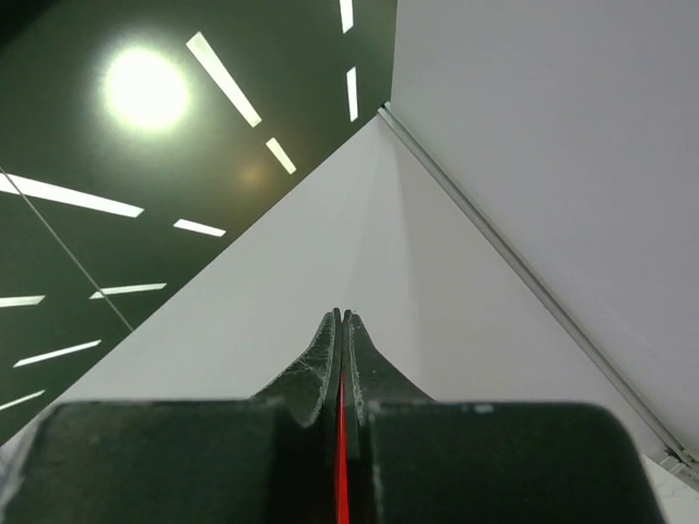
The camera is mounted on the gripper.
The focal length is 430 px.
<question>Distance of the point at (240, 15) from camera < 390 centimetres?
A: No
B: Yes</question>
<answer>B</answer>
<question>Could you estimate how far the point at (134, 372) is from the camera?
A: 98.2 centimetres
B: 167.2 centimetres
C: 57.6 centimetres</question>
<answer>A</answer>
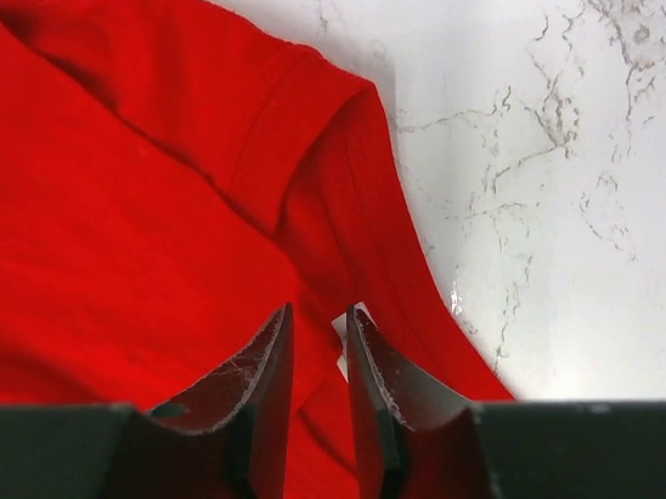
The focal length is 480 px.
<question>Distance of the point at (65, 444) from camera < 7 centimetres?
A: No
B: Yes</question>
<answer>B</answer>
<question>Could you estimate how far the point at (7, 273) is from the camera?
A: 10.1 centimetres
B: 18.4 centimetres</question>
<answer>B</answer>
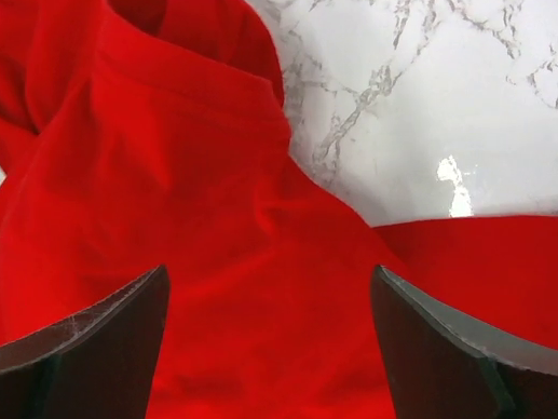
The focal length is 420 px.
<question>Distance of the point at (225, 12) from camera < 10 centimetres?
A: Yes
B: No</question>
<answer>B</answer>
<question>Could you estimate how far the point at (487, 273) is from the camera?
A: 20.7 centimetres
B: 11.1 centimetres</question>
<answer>A</answer>
